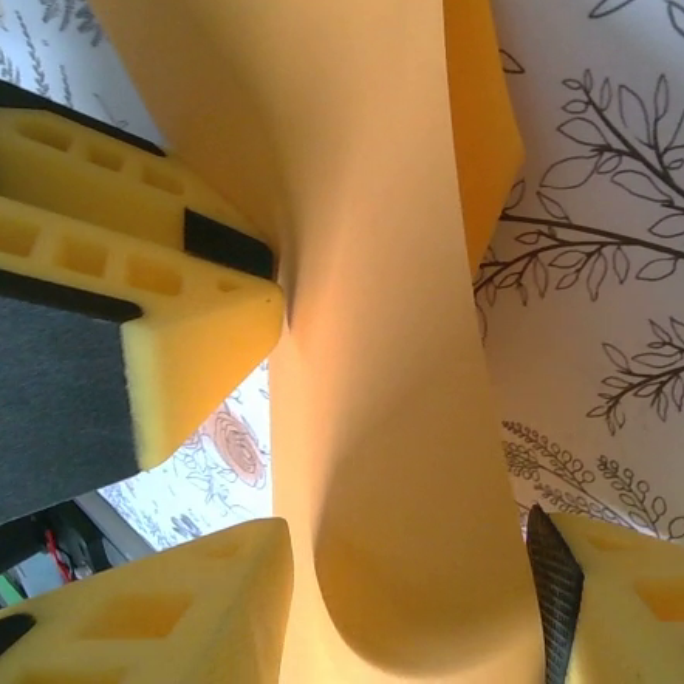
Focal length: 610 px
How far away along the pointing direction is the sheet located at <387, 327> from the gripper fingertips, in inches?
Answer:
0.9
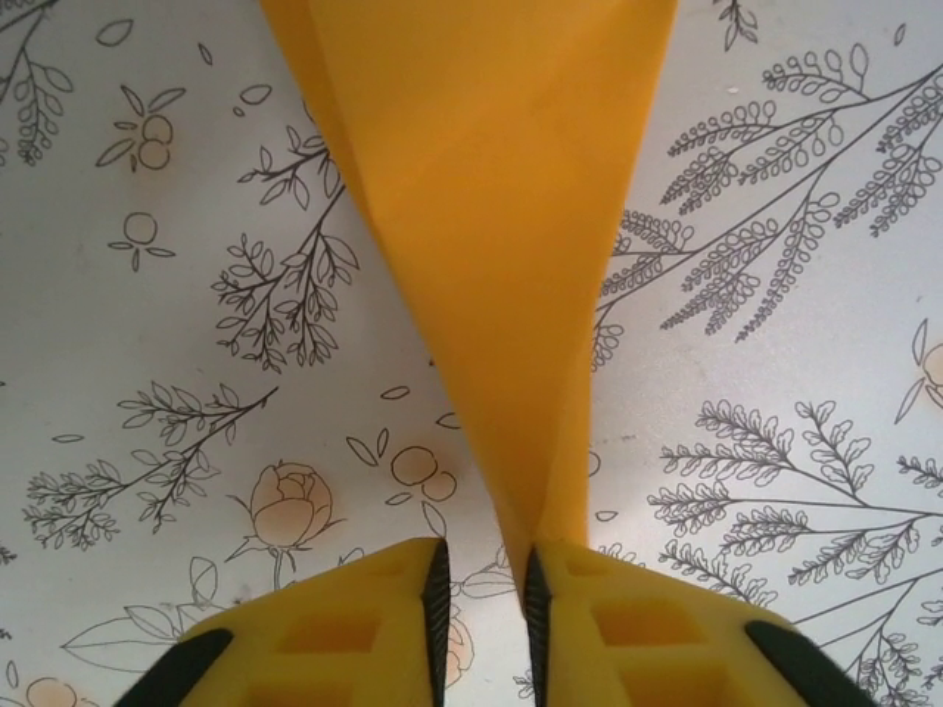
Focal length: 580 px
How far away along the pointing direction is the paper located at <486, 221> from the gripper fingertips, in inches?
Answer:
1.1
